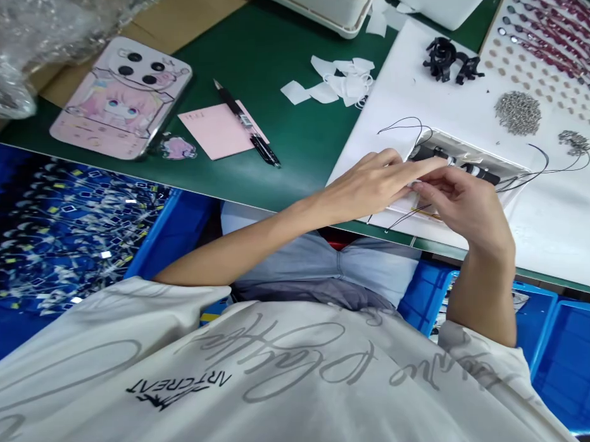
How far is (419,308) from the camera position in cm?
49.7

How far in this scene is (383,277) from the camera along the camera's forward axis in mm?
458

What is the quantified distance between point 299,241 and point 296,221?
0.248 m

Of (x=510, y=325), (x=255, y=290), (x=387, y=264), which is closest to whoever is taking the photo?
(x=510, y=325)

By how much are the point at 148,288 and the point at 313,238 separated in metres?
0.306

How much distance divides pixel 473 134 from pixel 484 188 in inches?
7.11

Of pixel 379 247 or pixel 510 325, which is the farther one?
pixel 379 247

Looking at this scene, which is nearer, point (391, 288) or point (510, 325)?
point (510, 325)

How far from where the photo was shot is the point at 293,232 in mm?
239

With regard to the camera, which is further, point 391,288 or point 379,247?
point 379,247

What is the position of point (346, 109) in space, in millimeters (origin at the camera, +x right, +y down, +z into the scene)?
(71, -206, 262)

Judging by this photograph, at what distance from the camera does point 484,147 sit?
0.805 ft

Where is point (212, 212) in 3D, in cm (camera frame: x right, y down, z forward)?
(-21.4, -3.0, 61.4)

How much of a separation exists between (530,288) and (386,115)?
0.749 meters

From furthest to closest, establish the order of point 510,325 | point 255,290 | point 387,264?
point 387,264, point 255,290, point 510,325

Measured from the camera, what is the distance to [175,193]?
1.412 feet

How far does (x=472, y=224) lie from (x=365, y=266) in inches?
13.19

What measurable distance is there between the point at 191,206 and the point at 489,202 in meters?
0.534

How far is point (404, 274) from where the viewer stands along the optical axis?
0.481 metres

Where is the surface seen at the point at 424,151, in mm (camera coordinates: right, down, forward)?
(168, -123, 225)

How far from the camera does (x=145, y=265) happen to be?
1.493 ft

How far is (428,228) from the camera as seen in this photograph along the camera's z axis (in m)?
0.281

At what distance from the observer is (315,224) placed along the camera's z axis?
0.750 feet
